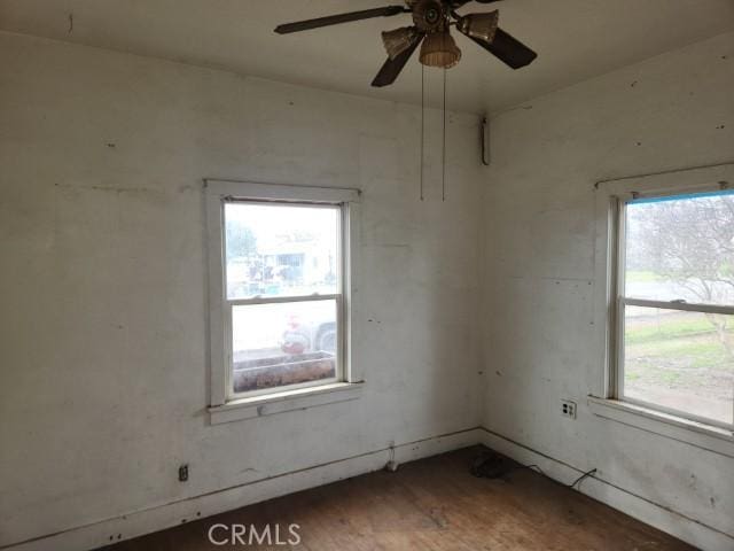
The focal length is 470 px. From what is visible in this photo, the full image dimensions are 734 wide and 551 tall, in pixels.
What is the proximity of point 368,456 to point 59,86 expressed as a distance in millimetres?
2998

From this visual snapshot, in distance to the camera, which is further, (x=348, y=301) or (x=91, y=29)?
(x=348, y=301)

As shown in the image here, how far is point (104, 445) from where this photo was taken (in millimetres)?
2598

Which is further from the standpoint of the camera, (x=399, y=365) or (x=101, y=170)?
(x=399, y=365)

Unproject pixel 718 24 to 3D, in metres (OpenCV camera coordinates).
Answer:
(1.73, -1.24, 2.30)

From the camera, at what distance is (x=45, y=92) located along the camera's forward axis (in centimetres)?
243

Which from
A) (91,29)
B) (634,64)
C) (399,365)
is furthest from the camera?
(399,365)

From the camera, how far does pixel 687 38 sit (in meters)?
2.46

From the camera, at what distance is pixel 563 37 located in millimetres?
2428

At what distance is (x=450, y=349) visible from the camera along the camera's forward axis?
3.80m

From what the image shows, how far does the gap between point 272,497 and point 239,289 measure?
1.38m

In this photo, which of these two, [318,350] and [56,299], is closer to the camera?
[56,299]

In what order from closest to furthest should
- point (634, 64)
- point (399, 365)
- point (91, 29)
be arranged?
point (91, 29) → point (634, 64) → point (399, 365)

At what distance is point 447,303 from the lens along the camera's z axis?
3.78 meters

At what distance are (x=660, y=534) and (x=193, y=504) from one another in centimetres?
273

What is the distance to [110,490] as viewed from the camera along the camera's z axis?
2.61 meters

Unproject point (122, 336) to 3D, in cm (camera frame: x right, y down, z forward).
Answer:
(-138, 35, 263)

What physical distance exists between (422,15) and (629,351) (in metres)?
2.37

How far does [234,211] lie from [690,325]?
2767 mm

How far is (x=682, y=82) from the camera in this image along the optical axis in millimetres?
2568

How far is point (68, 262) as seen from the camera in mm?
2492

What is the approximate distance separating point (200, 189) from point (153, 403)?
1.29 metres

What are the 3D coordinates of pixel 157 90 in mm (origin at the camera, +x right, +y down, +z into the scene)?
(-1199, -1061, 2676)
